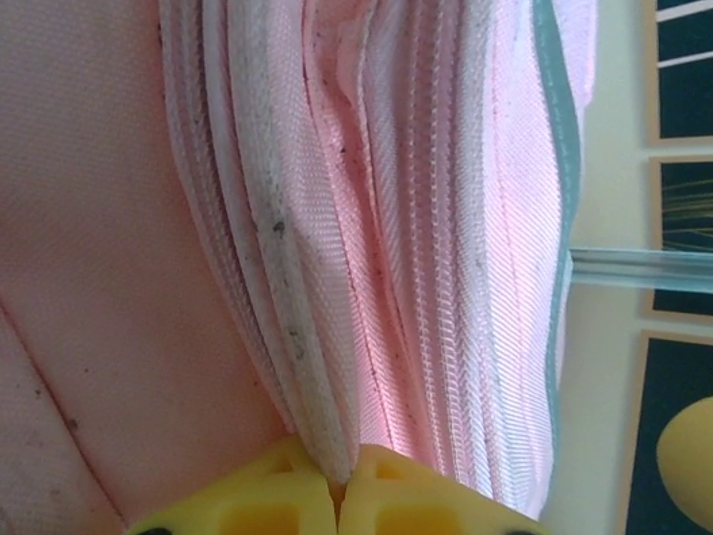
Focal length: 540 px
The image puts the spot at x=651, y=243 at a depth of 777 millimeters.
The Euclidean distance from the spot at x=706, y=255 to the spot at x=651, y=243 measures 73 millimeters.
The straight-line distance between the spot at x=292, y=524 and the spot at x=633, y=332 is 834 millimeters.
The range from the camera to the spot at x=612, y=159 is 639 millimeters.
